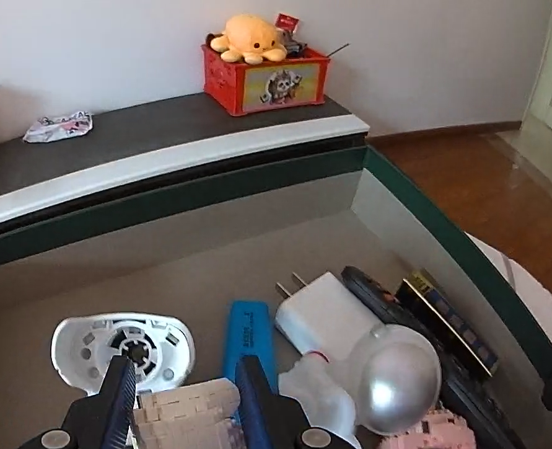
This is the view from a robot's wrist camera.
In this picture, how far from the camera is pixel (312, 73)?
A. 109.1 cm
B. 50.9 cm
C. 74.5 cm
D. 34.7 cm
A
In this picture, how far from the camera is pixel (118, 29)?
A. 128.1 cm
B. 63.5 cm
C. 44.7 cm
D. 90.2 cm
D
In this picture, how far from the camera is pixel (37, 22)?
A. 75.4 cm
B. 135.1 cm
A
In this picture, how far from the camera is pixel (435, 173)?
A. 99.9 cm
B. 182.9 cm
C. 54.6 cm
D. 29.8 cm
B
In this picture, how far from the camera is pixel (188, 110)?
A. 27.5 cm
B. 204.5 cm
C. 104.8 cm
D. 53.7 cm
C
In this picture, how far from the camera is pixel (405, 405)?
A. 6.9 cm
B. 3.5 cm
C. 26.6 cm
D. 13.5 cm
D
